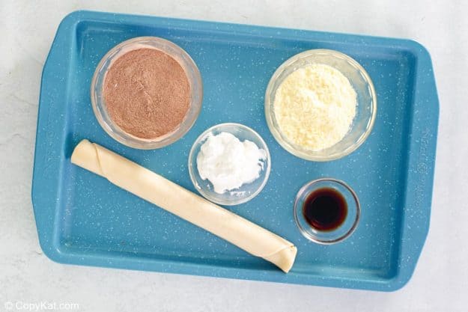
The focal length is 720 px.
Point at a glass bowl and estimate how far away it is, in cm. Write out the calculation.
Location: (361, 111)
Endpoints: (293, 56), (358, 146)
Apparent size = sqrt((358 - 293)^2 + (146 - 56)^2) = 111 px
Physical size: about 11.8 cm
Distance from the camera = focal length * physical size / apparent size = 720 * 11.8 / 111 = 76.5 cm
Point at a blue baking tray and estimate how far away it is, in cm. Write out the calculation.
Location: (236, 98)
Endpoints: (38, 146), (430, 170)
Apparent size = sqrt((430 - 38)^2 + (170 - 146)^2) = 393 px
Physical size: about 42.9 cm
Distance from the camera = focal length * physical size / apparent size = 720 * 42.9 / 393 = 78.6 cm
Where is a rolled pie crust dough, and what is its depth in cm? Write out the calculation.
Location: (186, 203)
Endpoints: (76, 149), (293, 259)
Apparent size = sqrt((293 - 76)^2 + (259 - 149)^2) = 243 px
Physical size: about 26.0 cm
Distance from the camera = focal length * physical size / apparent size = 720 * 26.0 / 243 = 77.0 cm
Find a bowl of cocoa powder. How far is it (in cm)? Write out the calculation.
Location: (146, 92)
Endpoints: (126, 144), (165, 40)
Apparent size = sqrt((165 - 126)^2 + (144 - 40)^2) = 111 px
Physical size: about 11.7 cm
Distance from the camera = focal length * physical size / apparent size = 720 * 11.7 / 111 = 75.9 cm
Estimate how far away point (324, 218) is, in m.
0.788
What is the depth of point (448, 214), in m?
0.826
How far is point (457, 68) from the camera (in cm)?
82.5
